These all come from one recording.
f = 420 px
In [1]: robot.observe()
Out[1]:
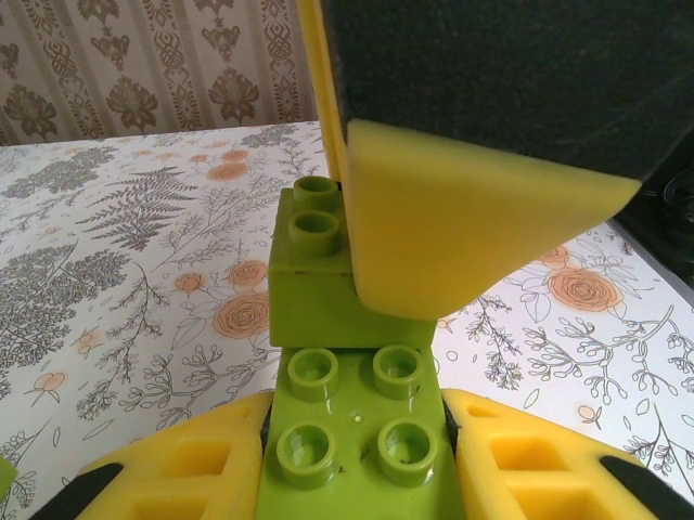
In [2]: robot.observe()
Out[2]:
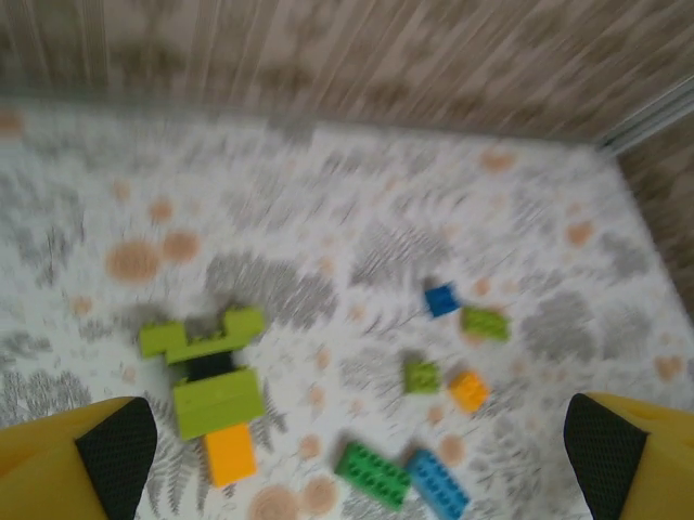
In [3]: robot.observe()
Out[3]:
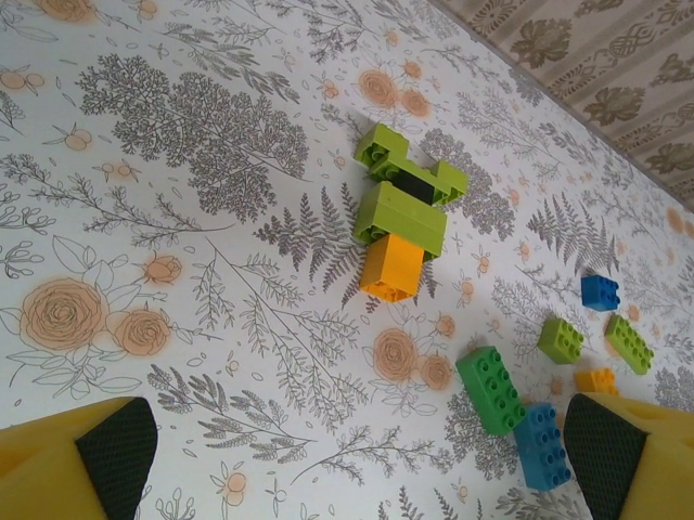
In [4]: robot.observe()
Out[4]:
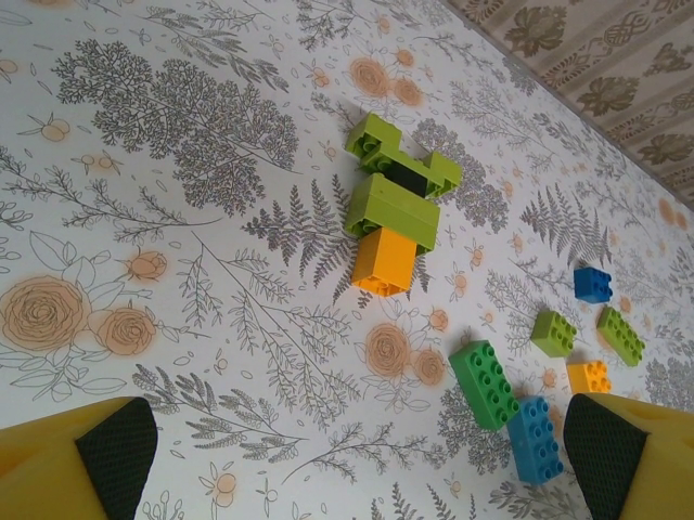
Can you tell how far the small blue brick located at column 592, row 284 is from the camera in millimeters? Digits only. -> 436
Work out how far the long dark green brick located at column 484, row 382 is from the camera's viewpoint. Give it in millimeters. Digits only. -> 325
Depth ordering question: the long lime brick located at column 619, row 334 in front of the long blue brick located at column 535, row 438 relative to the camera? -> no
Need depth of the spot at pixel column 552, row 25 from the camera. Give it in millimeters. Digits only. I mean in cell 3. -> 488
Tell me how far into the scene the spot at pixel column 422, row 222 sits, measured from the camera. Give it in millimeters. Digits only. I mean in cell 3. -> 326
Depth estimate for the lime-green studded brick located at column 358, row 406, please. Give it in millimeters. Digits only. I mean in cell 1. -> 75
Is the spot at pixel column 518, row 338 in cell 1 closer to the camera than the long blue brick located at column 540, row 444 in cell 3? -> yes
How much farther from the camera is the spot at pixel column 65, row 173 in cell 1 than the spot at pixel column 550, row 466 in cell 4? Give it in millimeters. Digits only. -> 104
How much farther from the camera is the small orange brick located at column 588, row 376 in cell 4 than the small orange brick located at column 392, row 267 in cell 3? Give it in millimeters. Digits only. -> 94
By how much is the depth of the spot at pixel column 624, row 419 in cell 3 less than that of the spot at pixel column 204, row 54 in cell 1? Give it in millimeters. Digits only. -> 466
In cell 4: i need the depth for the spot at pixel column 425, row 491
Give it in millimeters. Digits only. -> 304
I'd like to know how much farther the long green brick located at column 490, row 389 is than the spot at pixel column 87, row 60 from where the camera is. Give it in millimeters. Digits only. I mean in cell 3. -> 59
